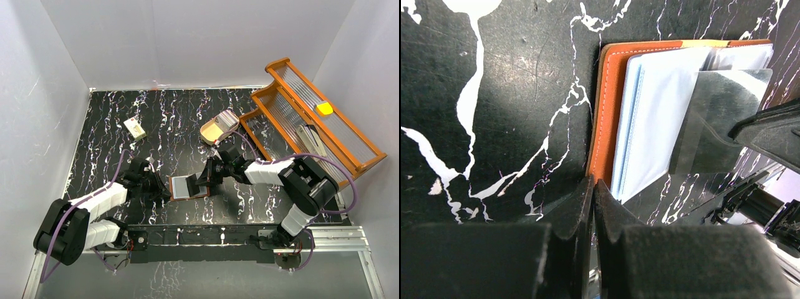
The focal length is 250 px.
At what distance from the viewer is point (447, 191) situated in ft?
0.324

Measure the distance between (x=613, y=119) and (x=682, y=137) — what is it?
7.2 cm

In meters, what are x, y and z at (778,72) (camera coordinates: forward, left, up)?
(0.265, -0.200, 0.086)

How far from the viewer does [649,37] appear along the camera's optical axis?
0.406 feet

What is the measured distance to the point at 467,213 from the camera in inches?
4.34

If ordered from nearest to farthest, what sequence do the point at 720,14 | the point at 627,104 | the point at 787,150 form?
the point at 627,104 → the point at 720,14 → the point at 787,150

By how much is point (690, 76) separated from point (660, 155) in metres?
0.055

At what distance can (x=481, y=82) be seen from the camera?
0.086 metres

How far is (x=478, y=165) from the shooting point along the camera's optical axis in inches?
4.00

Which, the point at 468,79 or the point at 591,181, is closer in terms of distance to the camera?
the point at 468,79

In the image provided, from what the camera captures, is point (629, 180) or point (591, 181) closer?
point (591, 181)

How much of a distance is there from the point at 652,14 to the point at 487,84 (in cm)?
8.4

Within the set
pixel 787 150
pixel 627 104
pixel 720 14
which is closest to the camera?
pixel 627 104

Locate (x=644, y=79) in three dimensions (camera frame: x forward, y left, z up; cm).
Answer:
(12.0, -2.4, 3.5)

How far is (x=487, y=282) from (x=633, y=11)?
116 mm

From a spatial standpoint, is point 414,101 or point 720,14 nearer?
point 414,101

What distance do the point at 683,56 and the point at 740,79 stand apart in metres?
0.049

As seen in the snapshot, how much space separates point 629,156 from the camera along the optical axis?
0.479ft

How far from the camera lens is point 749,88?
0.156 metres

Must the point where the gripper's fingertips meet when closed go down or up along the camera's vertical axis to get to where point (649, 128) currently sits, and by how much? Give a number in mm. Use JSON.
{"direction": "up", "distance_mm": 32}

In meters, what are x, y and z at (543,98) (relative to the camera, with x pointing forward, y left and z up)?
(0.104, 0.022, 0.022)

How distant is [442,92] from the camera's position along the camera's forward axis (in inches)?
3.15

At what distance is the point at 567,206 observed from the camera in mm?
98

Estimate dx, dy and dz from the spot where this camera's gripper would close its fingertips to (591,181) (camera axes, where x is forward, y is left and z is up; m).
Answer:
(-0.014, 0.001, 0.002)

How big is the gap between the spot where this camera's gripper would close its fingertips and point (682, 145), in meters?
0.078

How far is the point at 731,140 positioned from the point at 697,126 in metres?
0.030

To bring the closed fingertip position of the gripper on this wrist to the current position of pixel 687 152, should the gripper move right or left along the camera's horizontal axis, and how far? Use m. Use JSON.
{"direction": "right", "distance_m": 0.071}
